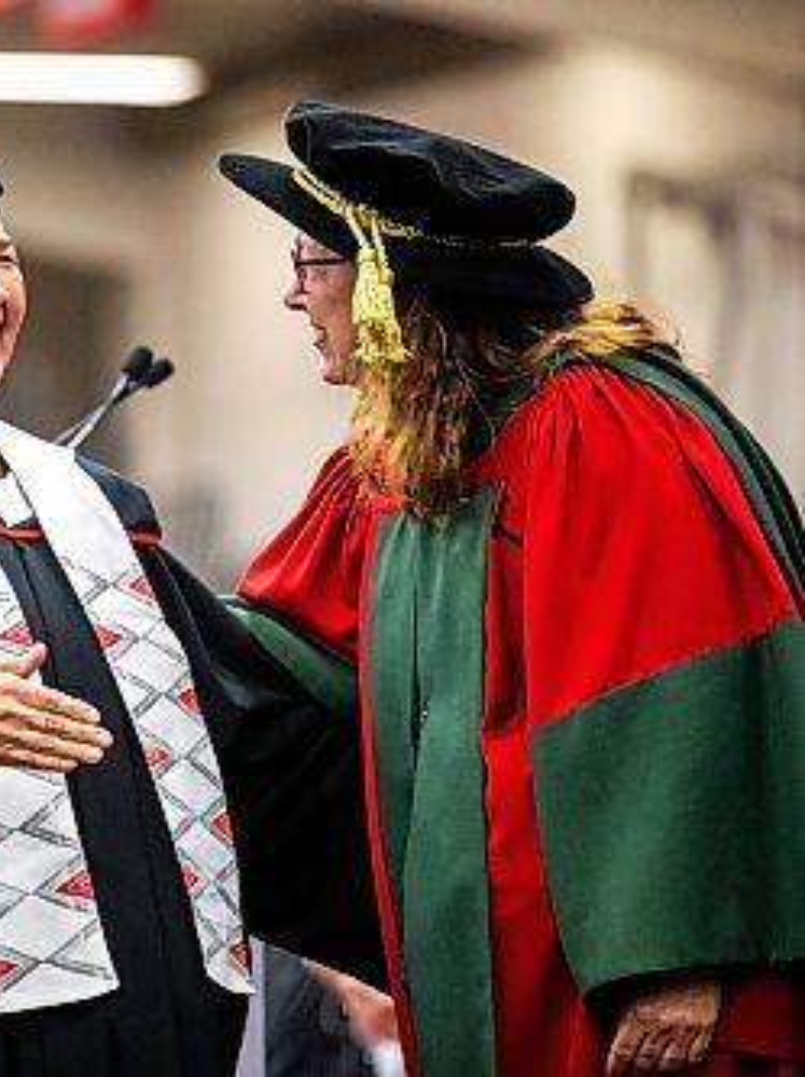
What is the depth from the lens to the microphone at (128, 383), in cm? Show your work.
Edges: (56, 443), (168, 357)
Actual size across the line of sight ≈ 21.1 cm
Apparent size = √((168 − 56)² + (443 − 357)²) = 141 px
Focal length ≈ 4560 px
Depth = focal length × actual size / apparent size = 4560 × 21.1 / 141 = 682.4 cm
